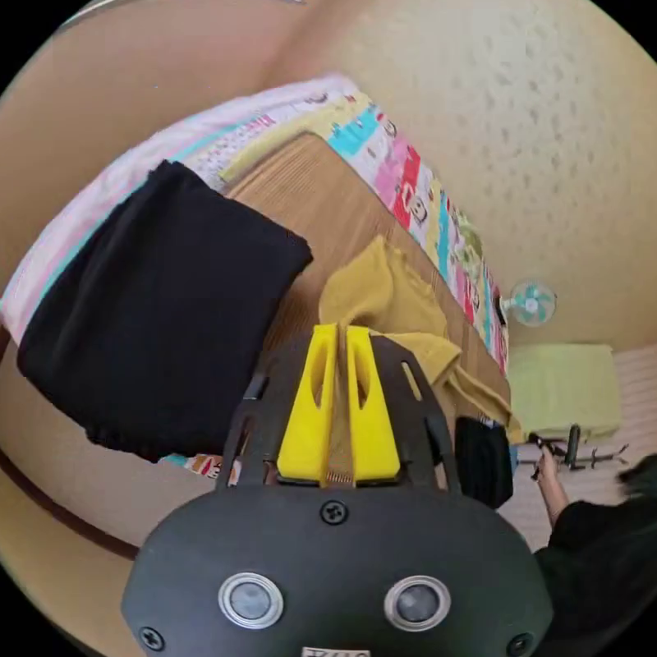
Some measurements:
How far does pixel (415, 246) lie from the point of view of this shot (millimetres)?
787 mm

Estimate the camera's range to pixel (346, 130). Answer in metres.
0.682 m

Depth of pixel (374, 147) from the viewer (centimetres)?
77.6 cm

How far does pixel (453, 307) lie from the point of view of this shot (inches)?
36.2 in

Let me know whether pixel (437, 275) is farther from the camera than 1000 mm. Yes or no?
no

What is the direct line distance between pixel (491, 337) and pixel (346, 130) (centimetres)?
135.3 cm

